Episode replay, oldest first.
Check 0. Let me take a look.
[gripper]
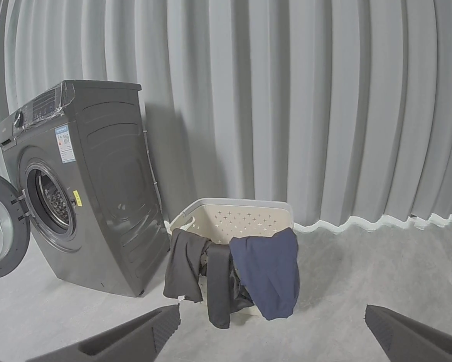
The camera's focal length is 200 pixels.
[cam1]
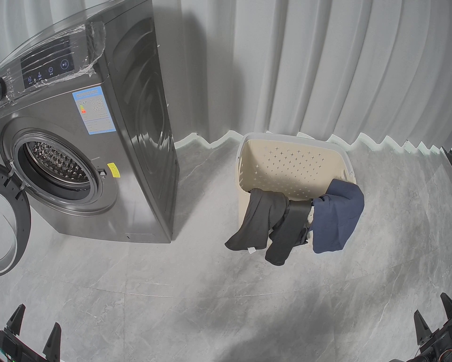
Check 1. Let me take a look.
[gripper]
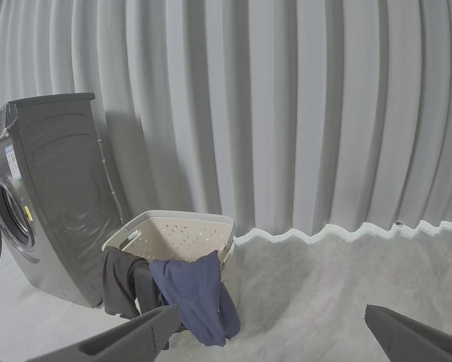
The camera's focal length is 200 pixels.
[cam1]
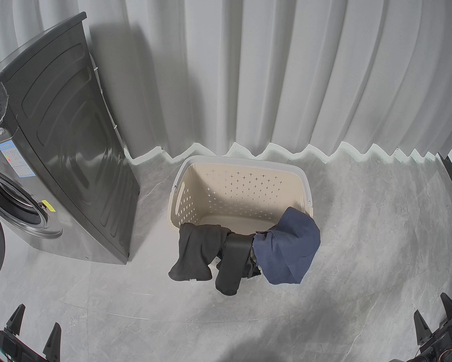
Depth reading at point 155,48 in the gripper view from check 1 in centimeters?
87.2cm
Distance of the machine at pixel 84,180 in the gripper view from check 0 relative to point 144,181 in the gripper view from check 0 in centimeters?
33.7cm
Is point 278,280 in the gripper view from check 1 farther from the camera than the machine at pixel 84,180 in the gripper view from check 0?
yes
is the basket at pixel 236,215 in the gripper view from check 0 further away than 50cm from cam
yes
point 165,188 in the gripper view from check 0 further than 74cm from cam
yes
